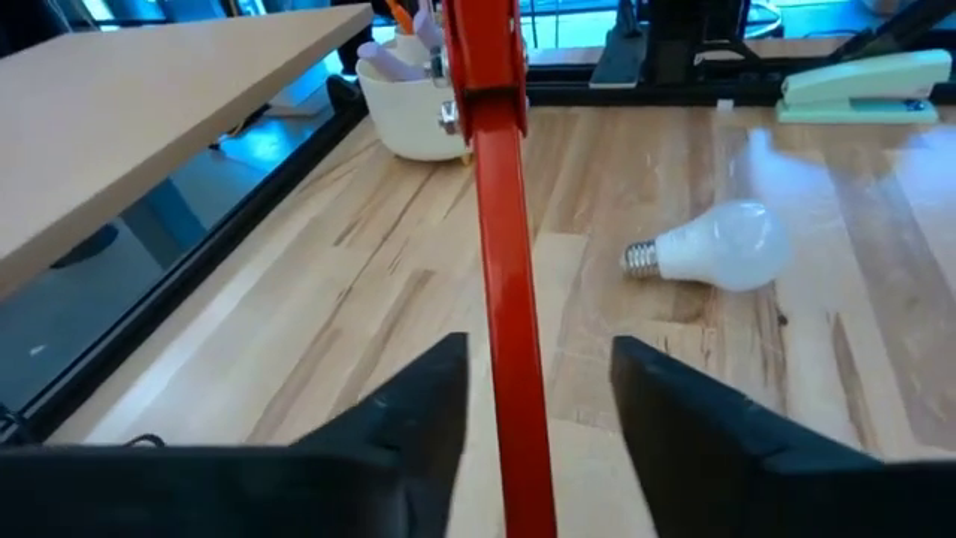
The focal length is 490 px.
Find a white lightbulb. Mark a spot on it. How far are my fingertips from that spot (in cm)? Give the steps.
Where the fingertips would meet: at (526, 358), depth ≈ 11.0 cm
White lightbulb: at (725, 251), depth ≈ 30.4 cm
Ahead = object depth − fingertip depth = 30.4 − 11.0 = 19.4 cm
Right of the fingertips ≈ 14.4 cm
Down from the fingertips ≈ -3.3 cm
Total distance = √(ahead² + right² + down²) = √(19.4² + 14.4² + (-3.3)²) = 24.4 cm
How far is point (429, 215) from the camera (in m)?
0.451
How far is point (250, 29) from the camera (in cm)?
81.9
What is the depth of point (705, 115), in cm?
50.4
